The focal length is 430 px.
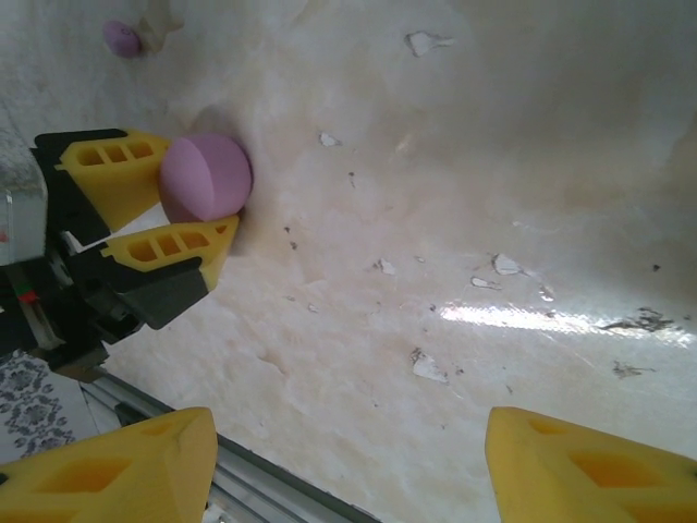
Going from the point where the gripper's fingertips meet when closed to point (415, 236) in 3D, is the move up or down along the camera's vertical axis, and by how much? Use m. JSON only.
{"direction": "up", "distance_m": 0.046}

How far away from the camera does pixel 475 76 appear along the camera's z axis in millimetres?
121

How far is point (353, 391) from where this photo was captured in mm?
207

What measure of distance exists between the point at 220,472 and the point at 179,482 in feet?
1.130

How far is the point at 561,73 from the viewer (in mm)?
107

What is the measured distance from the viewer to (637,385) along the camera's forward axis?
118 millimetres

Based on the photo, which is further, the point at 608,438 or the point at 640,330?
the point at 640,330

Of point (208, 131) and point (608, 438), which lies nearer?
point (608, 438)

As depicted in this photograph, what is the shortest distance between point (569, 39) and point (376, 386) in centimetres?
14.8

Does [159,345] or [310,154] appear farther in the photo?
[159,345]

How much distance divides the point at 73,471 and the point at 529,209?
122 mm

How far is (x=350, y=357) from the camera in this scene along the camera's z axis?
200mm

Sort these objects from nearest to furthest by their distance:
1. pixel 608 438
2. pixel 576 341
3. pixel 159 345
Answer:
pixel 608 438
pixel 576 341
pixel 159 345

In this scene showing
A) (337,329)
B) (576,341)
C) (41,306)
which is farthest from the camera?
(337,329)

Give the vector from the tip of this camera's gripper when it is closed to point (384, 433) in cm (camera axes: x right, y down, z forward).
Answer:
(1.6, 4.3, 10.8)

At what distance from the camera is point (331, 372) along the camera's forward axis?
0.214 meters

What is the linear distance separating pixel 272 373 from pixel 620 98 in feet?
0.705

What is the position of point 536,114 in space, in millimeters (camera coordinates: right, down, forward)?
(50, -40, 114)

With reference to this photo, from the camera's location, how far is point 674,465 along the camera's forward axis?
6.5 cm

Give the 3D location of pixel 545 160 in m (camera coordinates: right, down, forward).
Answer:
(0.054, -0.029, 0.116)

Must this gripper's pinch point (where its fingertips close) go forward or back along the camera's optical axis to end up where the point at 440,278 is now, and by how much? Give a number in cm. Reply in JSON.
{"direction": "forward", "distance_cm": 5.8}

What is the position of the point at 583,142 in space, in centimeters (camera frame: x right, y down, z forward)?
(6.0, -3.2, 10.9)

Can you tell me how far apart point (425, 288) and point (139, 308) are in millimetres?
118

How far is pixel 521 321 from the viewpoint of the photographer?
136mm

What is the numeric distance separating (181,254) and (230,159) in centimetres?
4.9

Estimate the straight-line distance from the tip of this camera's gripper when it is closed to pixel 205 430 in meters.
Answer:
0.031

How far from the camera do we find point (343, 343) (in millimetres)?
200
